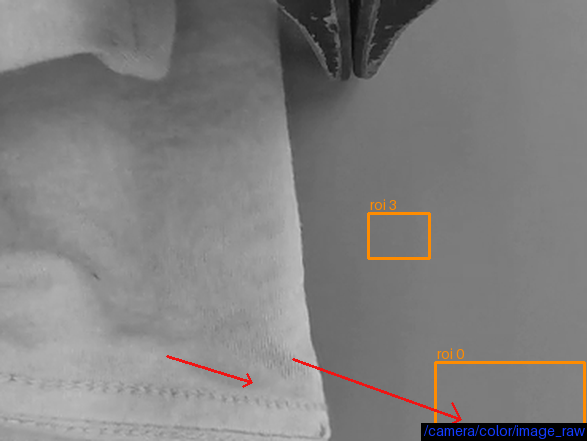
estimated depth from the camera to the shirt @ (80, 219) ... 11.7 cm
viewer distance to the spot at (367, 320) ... 15.0 cm
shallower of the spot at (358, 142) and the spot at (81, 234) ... The spot at (81, 234)
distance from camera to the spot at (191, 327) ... 12.0 cm
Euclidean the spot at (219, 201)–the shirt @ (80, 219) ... 2.5 cm
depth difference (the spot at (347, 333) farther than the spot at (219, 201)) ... 2.6 cm
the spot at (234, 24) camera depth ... 12.3 cm
